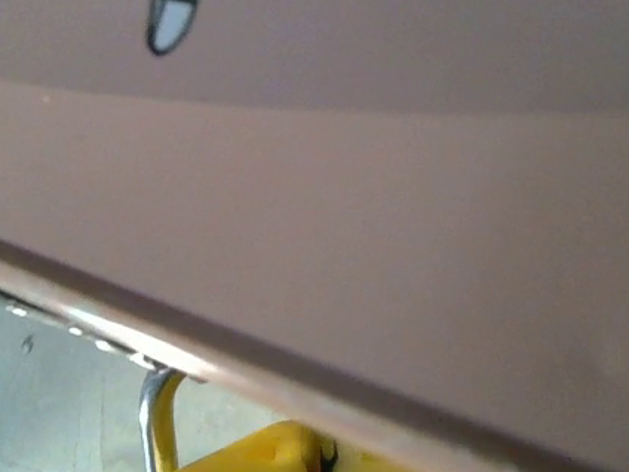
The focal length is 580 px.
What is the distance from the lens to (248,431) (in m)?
0.127

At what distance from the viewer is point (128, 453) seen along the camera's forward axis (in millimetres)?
141

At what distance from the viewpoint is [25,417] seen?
159 mm

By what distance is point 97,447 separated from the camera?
14.6cm

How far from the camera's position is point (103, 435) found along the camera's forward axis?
14.6 cm

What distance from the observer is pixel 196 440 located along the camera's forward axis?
13.3 centimetres

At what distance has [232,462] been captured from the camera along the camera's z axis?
77mm
